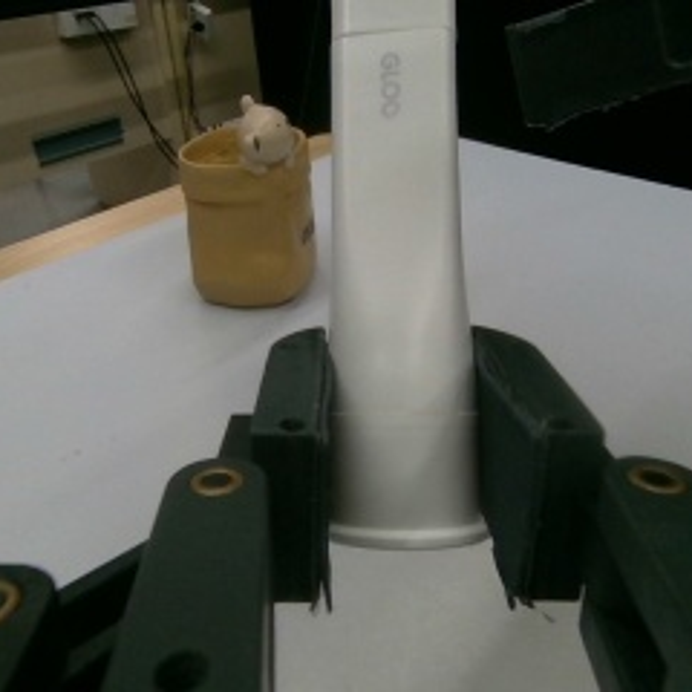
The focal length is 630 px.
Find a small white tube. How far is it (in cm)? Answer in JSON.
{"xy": [402, 333], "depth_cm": 8.4}
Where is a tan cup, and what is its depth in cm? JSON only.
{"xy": [249, 209], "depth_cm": 30.9}
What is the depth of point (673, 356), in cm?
29.0
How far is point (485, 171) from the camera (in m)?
0.49
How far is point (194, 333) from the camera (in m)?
0.33
